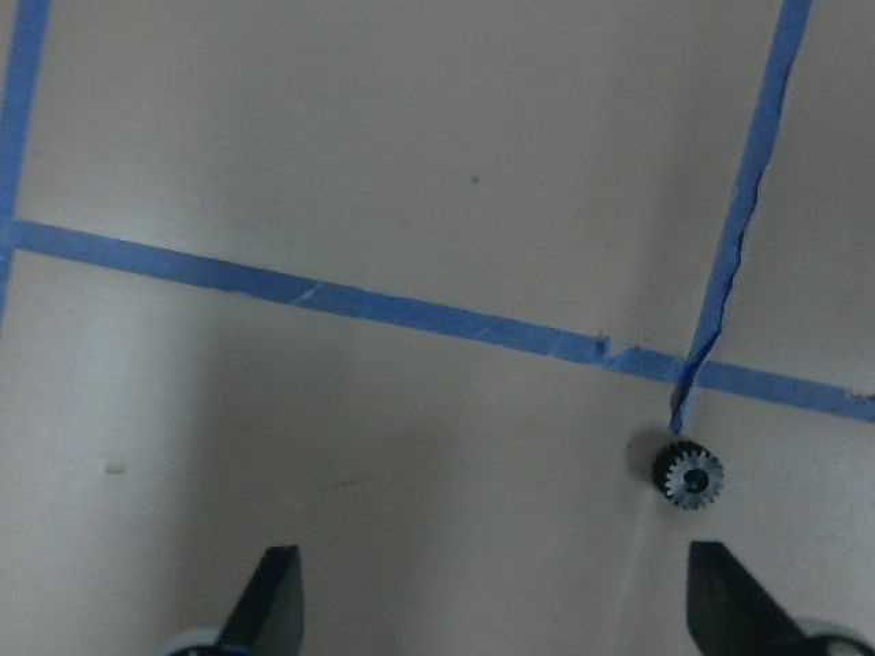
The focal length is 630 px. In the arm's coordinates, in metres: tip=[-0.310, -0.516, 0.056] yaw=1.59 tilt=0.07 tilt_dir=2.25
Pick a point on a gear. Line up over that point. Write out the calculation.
Gear: pixel (688, 472)
Spot straight below the gripper: (467, 479)
Error right in the image ≈ 0.078 m
Error up in the image ≈ 0.002 m
Image right, in the arm's axes = (cos(yaw), sin(yaw)) = (cos(1.59), sin(1.59)) = (-0.019, 1.000)
Image up, in the arm's axes = (-sin(yaw), cos(yaw)) = (-1.000, -0.019)
Move = error right · image right + error up · image up = 0.078 · (-0.019, 1.000) + 0.002 · (-1.000, -0.019) = (-0.003, 0.078) m
Target = tip + move = (-0.310, -0.516) + (-0.003, 0.078) = (-0.313, -0.438) m
Distance to move = √((-0.003)² + 0.078²) = 0.078 m
Lined up to begin with (within 0.02 m)? 0.078 ≥ 0.02, so no
